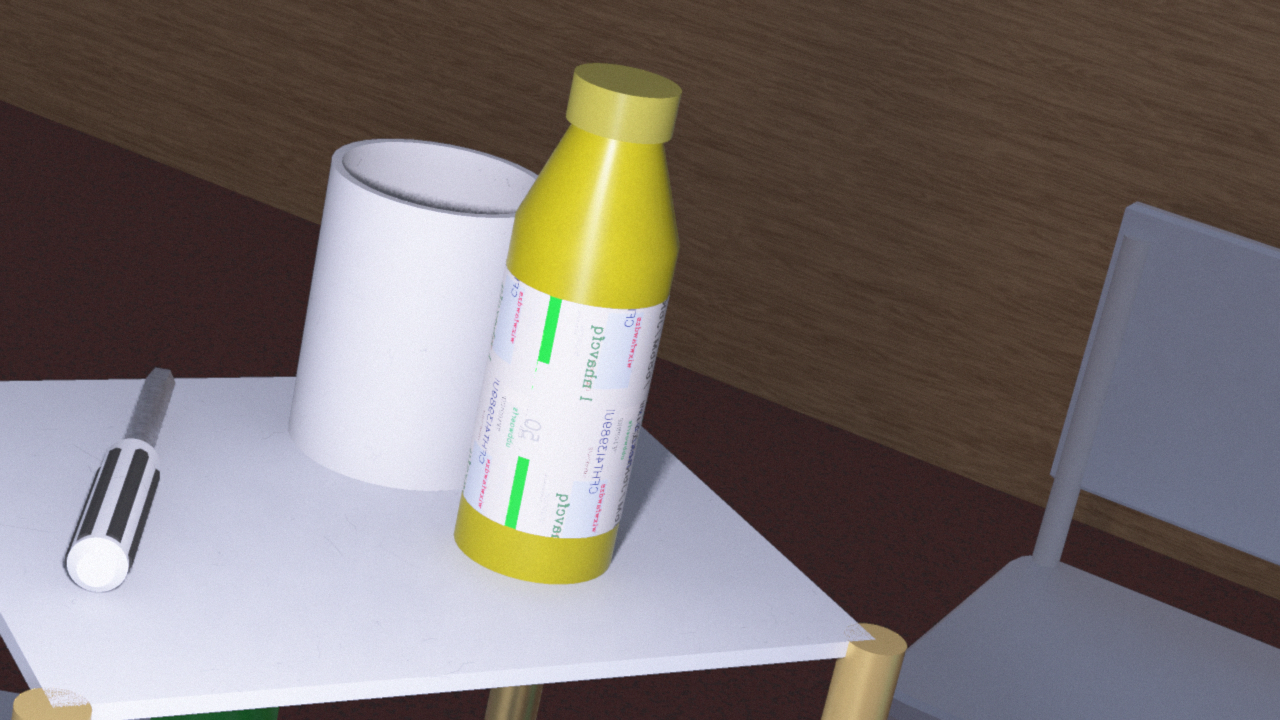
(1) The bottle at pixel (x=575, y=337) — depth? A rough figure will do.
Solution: 27 inches
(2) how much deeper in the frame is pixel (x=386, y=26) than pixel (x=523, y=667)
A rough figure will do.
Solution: 144 inches
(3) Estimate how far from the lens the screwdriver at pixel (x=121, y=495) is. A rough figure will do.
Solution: 27 inches
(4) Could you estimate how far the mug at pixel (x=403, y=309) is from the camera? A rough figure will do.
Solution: 29 inches
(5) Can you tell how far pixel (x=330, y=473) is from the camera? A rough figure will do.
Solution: 30 inches
